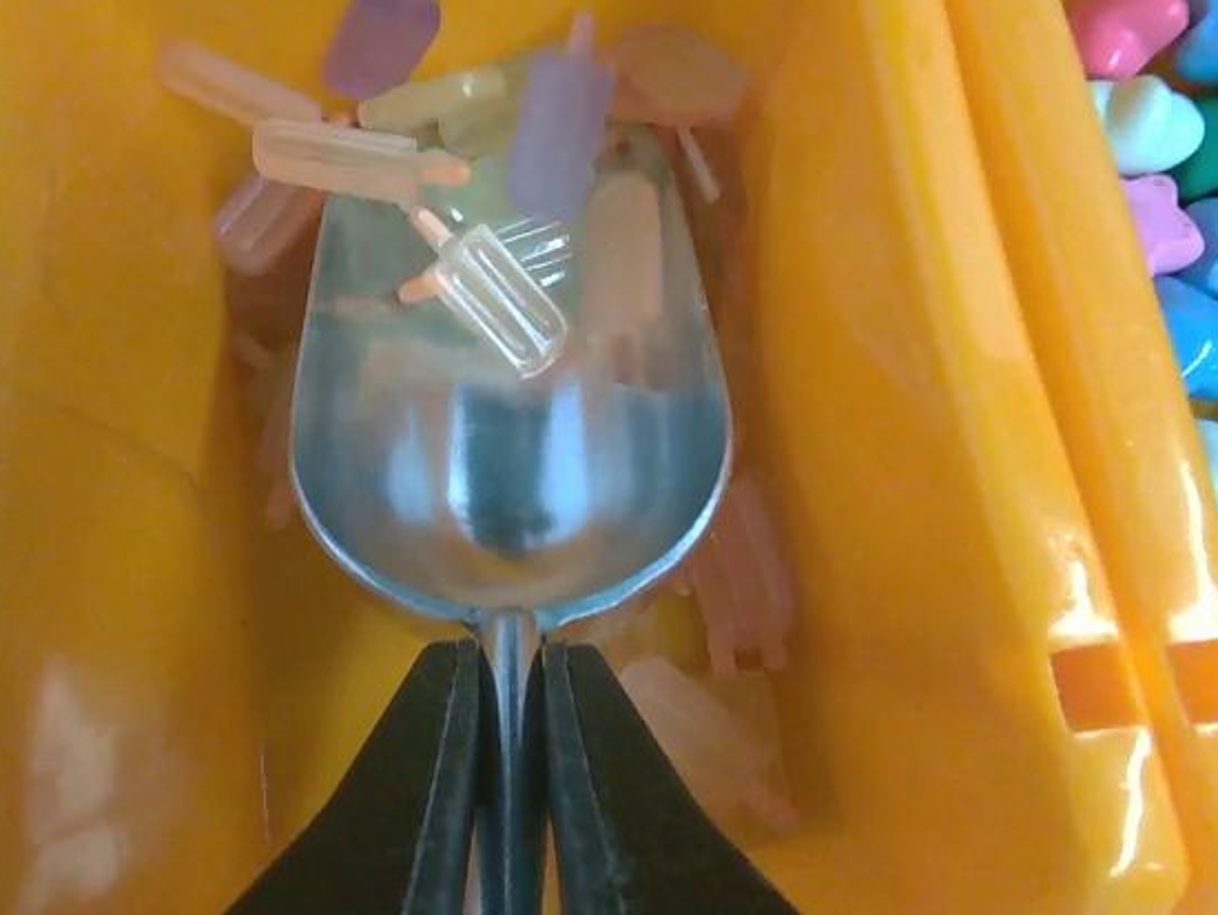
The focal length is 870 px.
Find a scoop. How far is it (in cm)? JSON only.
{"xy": [508, 506], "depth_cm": 10.9}
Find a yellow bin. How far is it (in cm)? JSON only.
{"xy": [96, 687], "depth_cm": 10.3}
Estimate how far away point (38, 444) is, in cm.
10.0
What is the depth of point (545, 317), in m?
0.121
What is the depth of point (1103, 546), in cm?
8.2
